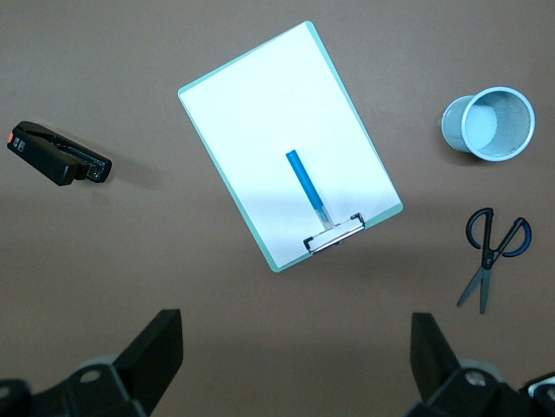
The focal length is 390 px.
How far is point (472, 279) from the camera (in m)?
0.590
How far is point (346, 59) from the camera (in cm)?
56.3
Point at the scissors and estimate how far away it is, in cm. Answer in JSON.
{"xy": [490, 254], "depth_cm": 58.4}
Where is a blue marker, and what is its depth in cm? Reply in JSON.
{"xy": [315, 200], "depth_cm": 57.3}
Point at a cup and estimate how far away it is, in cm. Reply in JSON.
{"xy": [488, 124], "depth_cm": 55.4}
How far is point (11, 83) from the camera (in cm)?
57.7
